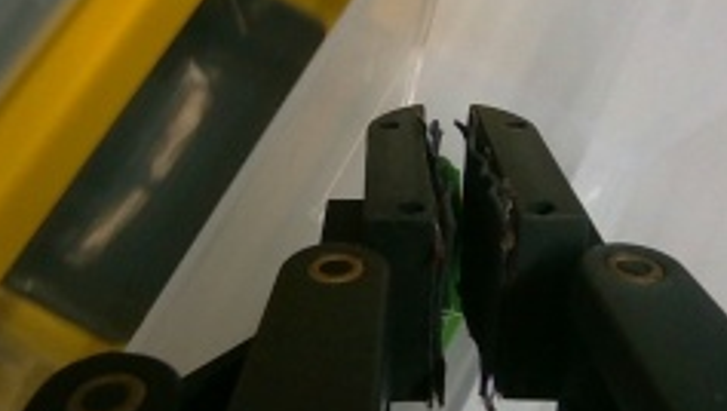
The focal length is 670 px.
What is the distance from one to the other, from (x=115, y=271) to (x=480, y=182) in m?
0.13

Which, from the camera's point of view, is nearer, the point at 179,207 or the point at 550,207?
the point at 550,207

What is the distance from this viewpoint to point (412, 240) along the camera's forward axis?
80 millimetres

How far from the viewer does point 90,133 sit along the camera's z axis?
0.08 metres

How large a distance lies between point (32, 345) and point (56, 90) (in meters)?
0.11

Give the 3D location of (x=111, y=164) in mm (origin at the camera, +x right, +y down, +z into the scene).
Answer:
(-72, -12, 194)

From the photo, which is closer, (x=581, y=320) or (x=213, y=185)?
(x=581, y=320)

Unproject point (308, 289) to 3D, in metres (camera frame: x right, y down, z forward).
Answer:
(-0.006, 0.009, 0.071)

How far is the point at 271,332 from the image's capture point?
2.56 inches

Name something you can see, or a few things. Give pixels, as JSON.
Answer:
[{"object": "drawer", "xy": [685, 81]}]

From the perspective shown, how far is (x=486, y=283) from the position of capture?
0.09 meters

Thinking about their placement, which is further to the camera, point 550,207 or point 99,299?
point 99,299

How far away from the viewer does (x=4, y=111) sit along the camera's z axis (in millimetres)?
75

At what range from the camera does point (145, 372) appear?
0.06 m

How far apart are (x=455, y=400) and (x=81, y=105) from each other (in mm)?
133

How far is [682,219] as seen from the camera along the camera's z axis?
18.7 cm

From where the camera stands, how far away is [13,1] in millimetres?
75

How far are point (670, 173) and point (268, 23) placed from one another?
0.423 ft
